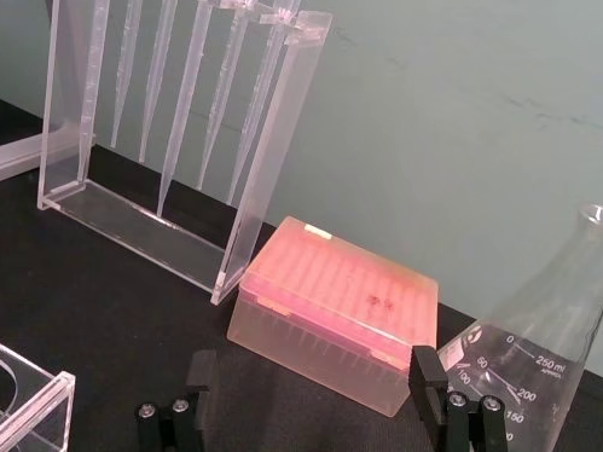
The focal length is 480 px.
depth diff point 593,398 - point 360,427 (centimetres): 9
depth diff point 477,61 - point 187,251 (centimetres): 23
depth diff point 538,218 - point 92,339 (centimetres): 38
